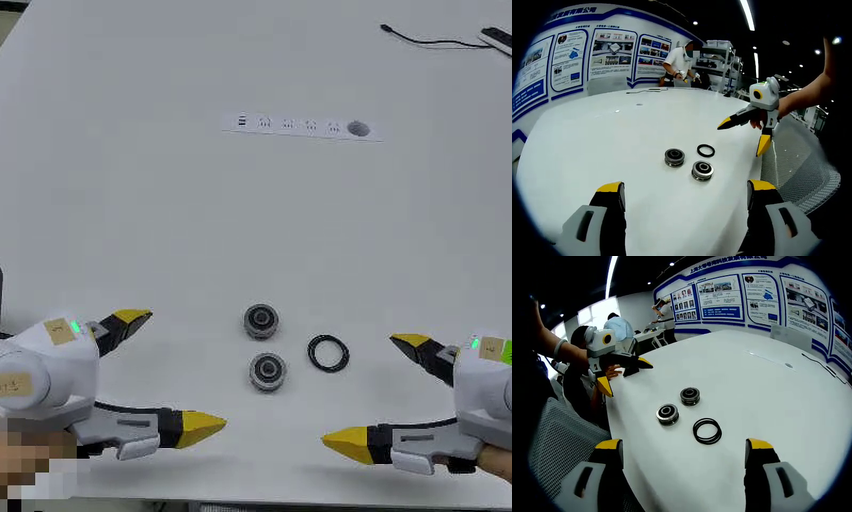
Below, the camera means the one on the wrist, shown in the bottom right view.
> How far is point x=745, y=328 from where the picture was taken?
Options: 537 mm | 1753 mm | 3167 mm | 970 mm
1753 mm
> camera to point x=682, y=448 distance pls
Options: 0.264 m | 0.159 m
0.159 m
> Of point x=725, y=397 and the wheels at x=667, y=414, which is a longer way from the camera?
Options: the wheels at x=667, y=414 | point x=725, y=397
point x=725, y=397
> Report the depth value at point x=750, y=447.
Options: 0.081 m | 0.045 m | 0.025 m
0.081 m
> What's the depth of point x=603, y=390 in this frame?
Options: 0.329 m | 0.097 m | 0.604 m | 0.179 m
0.179 m
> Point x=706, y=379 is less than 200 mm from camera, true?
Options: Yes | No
No
